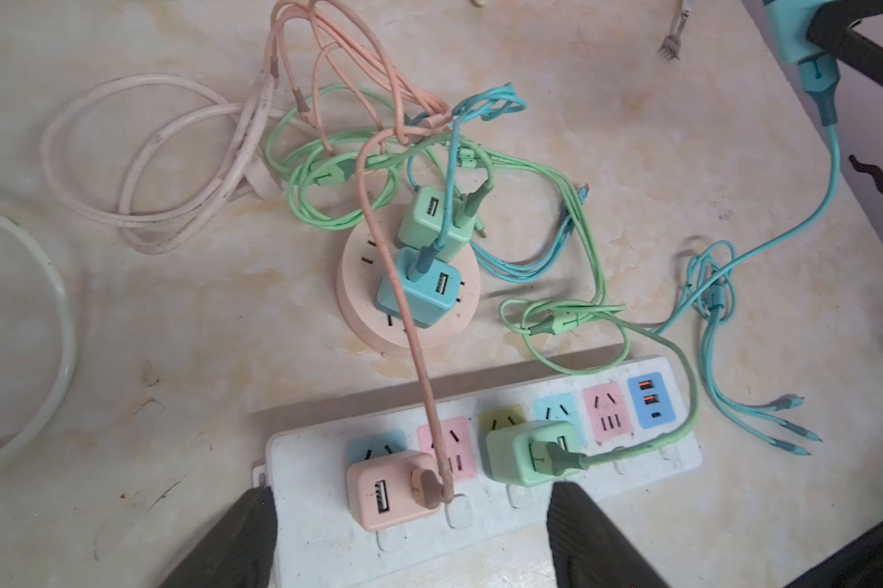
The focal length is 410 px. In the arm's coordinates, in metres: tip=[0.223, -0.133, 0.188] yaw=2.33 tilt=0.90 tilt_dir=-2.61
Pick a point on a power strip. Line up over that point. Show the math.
Power strip: pixel (322, 545)
Going straight down, the gripper lands at: (332, 484)
Error right in the picture ≈ -0.004 m
Error up in the picture ≈ -0.027 m
Picture right, in the arm's axes = (cos(yaw), sin(yaw)) = (cos(2.33), sin(2.33)) = (-0.688, 0.725)
Picture up, in the arm's axes = (-sin(yaw), cos(yaw)) = (-0.725, -0.688)
Move = error right × picture right + error up × picture up = -0.004 × (-0.688, 0.725) + (-0.027) × (-0.725, -0.688) = (0.022, 0.016) m
Goal = tip + move = (0.223, -0.133) + (0.022, 0.016) = (0.245, -0.117) m
Distance to move = √(0.022² + 0.016²) = 0.027 m
Lined up before the move (within 0.02 m)? 0.027 ≥ 0.02, so no
